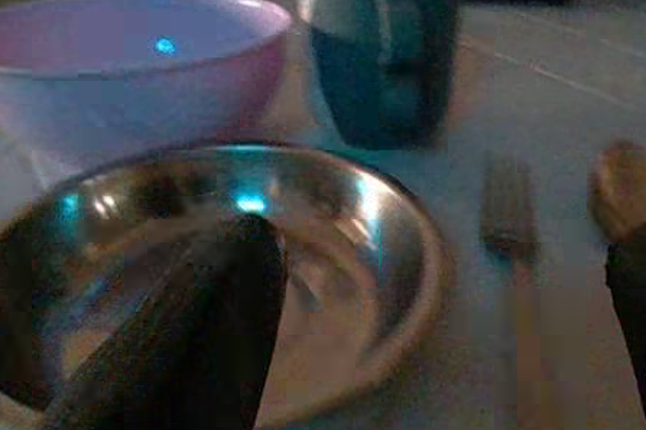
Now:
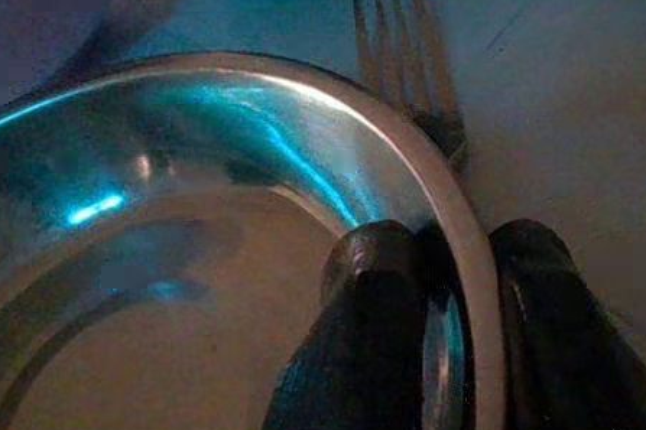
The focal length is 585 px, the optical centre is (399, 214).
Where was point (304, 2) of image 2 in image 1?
[370, 161]
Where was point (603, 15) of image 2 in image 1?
[547, 213]
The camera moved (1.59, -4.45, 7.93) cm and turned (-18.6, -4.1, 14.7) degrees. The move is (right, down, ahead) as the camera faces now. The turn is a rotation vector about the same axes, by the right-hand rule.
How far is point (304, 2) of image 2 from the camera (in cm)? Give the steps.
Same point in image 1: (370, 161)
Lens distortion: small
Corrected for the turn = (370, 161) rotated by (18.6, 4.1, -14.7) degrees = (372, -37)
Parallax in x = 372 - 304 = 68 px
Pixels from centre = 372 - 399 = -27 px
Depth = (focal length * move right - pixels from centre * move ahead) / parallax = (585 * 1.59 - (-27) * 7.93) / 68 = (930.15 - (-214.11)) / 68 = 1144.26 / 68 = 16.8 cm
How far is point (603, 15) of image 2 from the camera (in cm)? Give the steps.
Same point in image 1: (547, 213)
Lens distortion: small
Corrected for the turn = (547, 213) rotated by (18.6, 4.1, -14.7) degrees = (573, -32)
Parallax in y = -32 - 15 = -47 px
Pixels from centre = -32 - 214 = -246 px
Depth = (focal length * move down - pixels from centre * move ahead) / parallax = (585 * (-4.45) - (-246) * 7.93) / (-47) = (-2603.25 - (-1950.78)) / (-47) = -652.47 / (-47) = 13.9 cm
